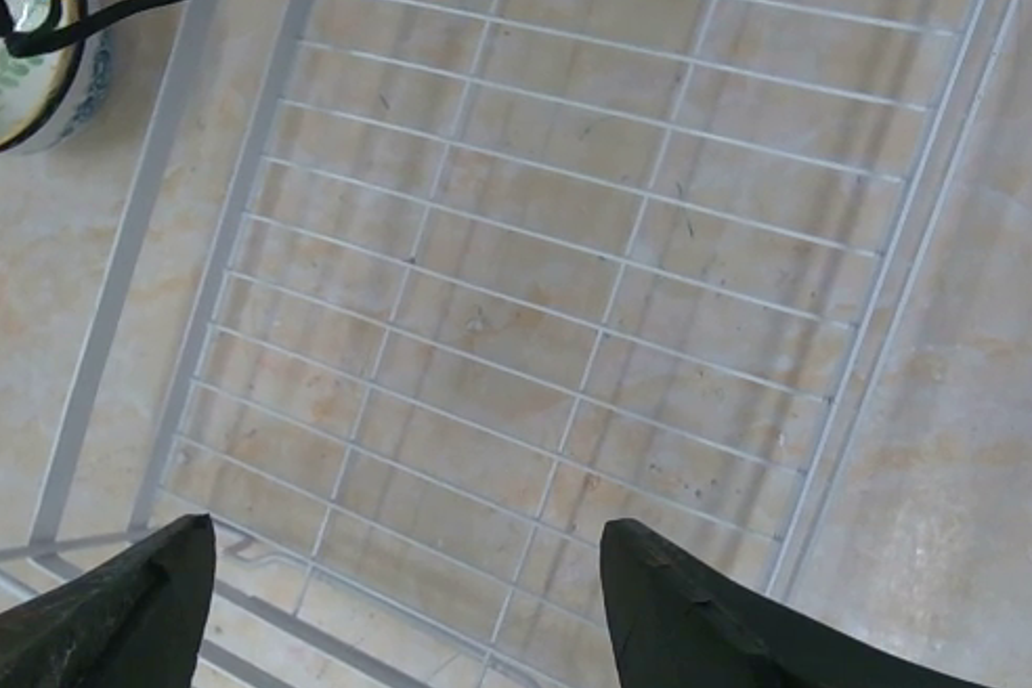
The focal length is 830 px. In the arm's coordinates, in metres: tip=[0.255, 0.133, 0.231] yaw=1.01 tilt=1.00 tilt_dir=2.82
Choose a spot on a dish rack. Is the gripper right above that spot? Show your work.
Dish rack: at (596, 280)
Going straight down, the gripper lands at: (591, 500)
Gap right in the image ≈ 0.004 m
Gap up in the image ≈ 0.096 m
Image right, in the arm's axes = (cos(yaw), sin(yaw)) = (cos(1.01), sin(1.01)) = (0.532, 0.847)
Image up, in the arm's axes = (-sin(yaw), cos(yaw)) = (-0.847, 0.532)
Move = gap right × image right + gap up × image up = 0.004 × (0.532, 0.847) + 0.096 × (-0.847, 0.532) = (-0.079, 0.054) m
Goal = tip + move = (0.255, 0.133) + (-0.079, 0.054) = (0.176, 0.187) m
Distance to move = √((-0.079)² + 0.054²) = 0.096 m
Lined up (within 0.02 m)? 0.096 ≥ 0.02, so no
